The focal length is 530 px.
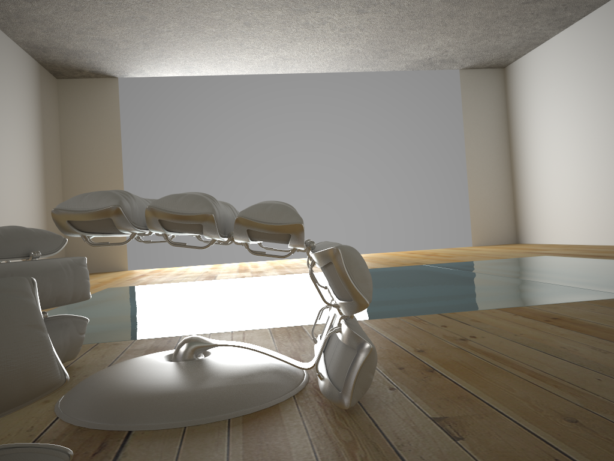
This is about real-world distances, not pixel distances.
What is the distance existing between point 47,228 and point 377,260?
3720 mm

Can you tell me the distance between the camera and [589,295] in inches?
85.2

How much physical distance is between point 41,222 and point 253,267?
2.41 metres

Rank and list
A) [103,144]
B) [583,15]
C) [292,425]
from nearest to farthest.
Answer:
[292,425]
[583,15]
[103,144]

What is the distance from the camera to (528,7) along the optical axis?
17.6 feet

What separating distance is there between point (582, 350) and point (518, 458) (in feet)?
2.22

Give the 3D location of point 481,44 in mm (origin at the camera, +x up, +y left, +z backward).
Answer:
(2037, -2092, -6384)

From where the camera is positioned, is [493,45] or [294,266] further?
[493,45]

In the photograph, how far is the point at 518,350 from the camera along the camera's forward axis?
4.36ft

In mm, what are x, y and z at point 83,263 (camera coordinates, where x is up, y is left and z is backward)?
(-136, 619, -1469)

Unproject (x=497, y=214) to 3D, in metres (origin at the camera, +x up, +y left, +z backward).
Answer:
(0.00, -2.63, -7.33)

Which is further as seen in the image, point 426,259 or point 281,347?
point 426,259

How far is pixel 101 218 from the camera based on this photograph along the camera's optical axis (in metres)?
0.94

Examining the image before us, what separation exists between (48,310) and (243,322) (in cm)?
143

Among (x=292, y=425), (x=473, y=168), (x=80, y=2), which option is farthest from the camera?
(x=473, y=168)

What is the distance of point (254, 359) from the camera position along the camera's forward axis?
3.88ft

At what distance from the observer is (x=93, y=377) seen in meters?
1.16

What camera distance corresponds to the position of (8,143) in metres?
5.12

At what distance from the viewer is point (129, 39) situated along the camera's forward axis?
5.54 m

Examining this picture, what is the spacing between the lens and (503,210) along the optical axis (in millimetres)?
7344

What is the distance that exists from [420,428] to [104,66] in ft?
20.9

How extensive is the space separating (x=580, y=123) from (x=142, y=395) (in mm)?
6054

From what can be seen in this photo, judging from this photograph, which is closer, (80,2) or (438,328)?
(438,328)
